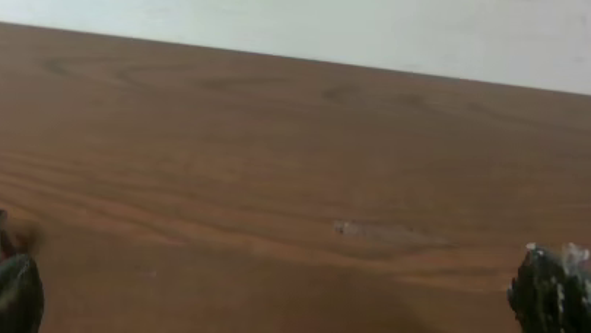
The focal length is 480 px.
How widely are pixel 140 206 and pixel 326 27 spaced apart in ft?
1.122

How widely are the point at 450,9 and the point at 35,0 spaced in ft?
1.742

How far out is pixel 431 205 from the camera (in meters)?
0.389

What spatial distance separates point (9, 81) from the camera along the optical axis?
47.3 cm

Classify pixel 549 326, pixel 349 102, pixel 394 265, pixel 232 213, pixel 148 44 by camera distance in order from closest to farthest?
pixel 549 326
pixel 394 265
pixel 232 213
pixel 349 102
pixel 148 44

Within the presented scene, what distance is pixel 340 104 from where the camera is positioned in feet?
1.658

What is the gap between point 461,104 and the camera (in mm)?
535

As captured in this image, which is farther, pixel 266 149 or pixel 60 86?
pixel 60 86

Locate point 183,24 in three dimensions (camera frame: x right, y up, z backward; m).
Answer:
(-0.146, 0.184, -0.594)

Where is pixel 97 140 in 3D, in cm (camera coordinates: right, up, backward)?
(-17.5, 2.3, -40.8)

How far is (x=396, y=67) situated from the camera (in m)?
0.600

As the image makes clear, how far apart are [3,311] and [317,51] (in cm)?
55.1

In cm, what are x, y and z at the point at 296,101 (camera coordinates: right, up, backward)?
(0.1, 6.9, -50.1)

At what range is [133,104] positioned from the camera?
46.2 cm

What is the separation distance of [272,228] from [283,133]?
0.416 ft

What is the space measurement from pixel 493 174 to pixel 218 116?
26.0 centimetres

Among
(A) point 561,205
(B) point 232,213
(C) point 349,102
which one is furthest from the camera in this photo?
(C) point 349,102

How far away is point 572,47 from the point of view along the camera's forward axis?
0.565m

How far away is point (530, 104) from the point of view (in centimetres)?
55.3

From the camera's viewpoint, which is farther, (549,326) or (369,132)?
(369,132)

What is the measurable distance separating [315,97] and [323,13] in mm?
123

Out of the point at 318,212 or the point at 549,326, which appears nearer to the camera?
the point at 549,326

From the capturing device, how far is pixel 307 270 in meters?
0.320
